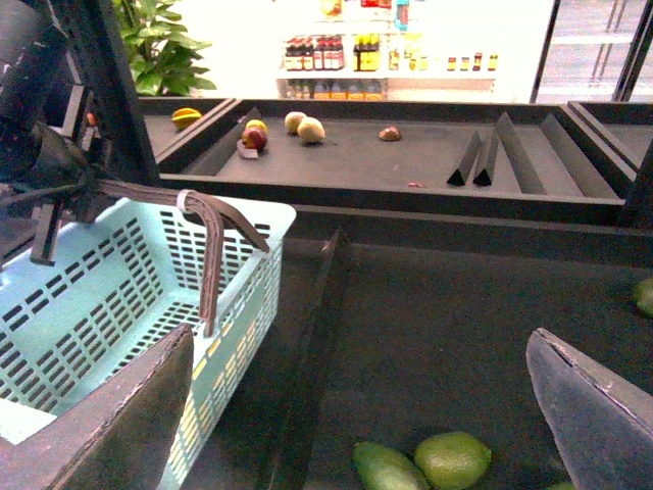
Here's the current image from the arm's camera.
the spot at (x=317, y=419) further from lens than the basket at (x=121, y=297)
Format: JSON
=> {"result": false}
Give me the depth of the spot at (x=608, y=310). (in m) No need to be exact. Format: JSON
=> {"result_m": 0.68}
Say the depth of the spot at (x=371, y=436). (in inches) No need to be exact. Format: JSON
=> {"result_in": 20}
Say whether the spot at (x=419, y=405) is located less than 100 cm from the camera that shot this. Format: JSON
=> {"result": true}
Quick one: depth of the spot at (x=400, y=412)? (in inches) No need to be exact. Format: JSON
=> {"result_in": 21}
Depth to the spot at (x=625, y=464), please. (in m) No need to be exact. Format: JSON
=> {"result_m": 0.07}
